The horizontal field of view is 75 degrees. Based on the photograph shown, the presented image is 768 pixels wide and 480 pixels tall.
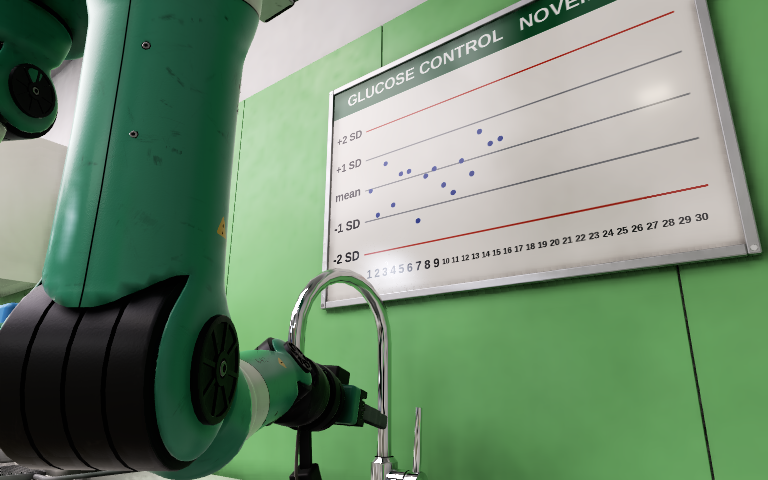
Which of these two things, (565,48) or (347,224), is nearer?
(565,48)

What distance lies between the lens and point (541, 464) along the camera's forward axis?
27.22 inches

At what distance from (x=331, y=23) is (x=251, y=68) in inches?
12.39

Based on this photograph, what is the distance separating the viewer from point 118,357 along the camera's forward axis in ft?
0.63

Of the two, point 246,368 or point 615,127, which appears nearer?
point 246,368

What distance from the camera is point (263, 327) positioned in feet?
3.69

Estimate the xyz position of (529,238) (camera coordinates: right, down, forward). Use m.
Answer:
(0.225, -0.002, 0.772)

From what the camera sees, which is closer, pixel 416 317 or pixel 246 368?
pixel 246 368

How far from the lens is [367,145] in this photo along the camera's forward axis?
104.3cm

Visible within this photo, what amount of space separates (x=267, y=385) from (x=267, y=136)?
102.9 cm

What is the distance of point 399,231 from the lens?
936mm

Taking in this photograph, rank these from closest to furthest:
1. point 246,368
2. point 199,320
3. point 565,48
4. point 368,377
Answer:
point 199,320 → point 246,368 → point 565,48 → point 368,377

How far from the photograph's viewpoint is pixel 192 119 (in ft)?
0.79

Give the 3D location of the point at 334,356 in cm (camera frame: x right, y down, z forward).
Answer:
(-9.6, 22.7, 97.3)

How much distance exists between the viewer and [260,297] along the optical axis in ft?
3.79

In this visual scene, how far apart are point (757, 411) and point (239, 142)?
4.048ft

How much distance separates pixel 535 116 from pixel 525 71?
90mm

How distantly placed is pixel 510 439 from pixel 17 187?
2.19 m

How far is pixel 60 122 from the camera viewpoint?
7.918 feet

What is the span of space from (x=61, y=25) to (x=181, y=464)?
57.9 cm

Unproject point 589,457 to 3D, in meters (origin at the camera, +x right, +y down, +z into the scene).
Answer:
(0.270, 0.286, 0.657)

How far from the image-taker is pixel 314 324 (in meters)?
1.03

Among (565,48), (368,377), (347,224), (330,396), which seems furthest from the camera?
(347,224)
